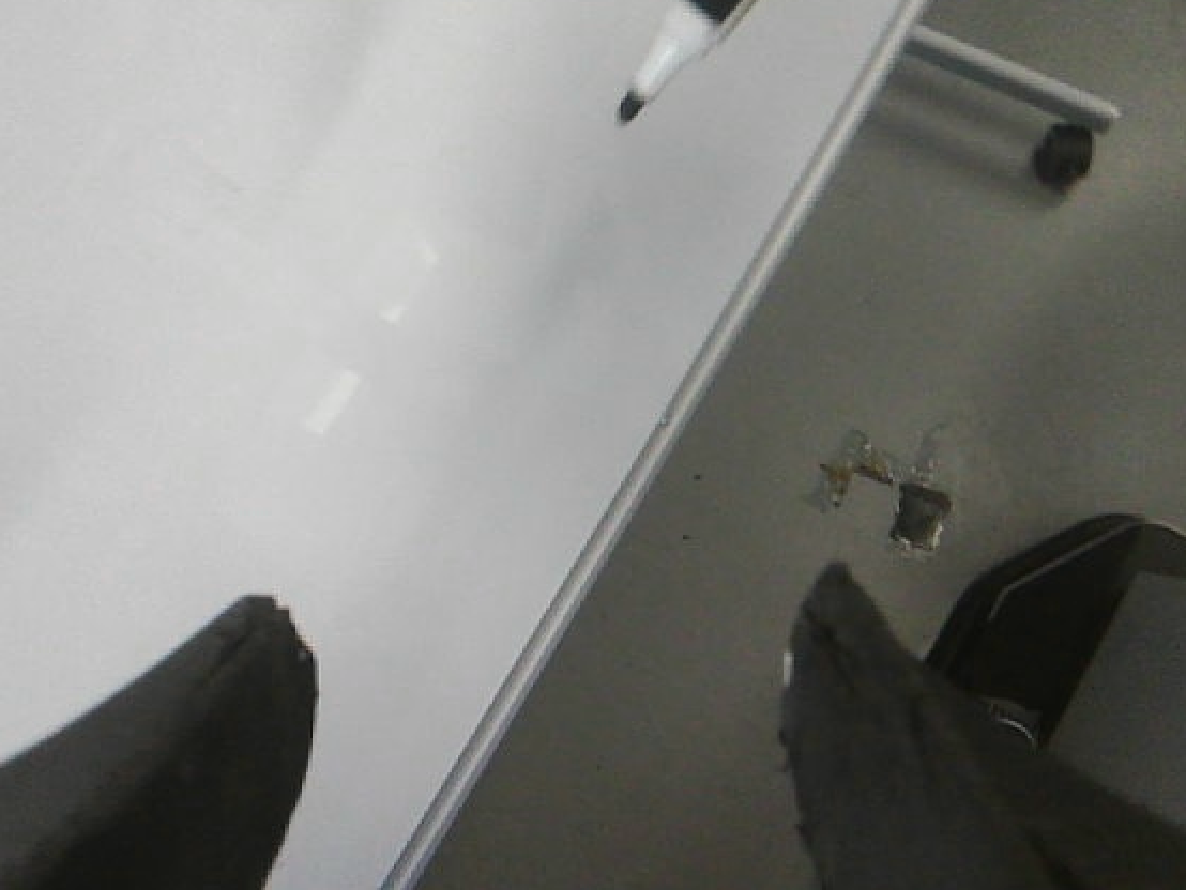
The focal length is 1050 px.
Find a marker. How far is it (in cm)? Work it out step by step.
Position in the image: (696, 26)
Edge pixels: (667, 13), (705, 51)
Size in pixels = sqrt((705 - 667)^2 + (51 - 13)^2) = 54 px
Actual size: about 1.2 cm
Depth = focal length * actual size / size in pixels = 1050 * 1.2 / 54 = 23.3 cm
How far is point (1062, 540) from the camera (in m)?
1.022
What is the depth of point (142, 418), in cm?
31.7
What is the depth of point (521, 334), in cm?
41.0
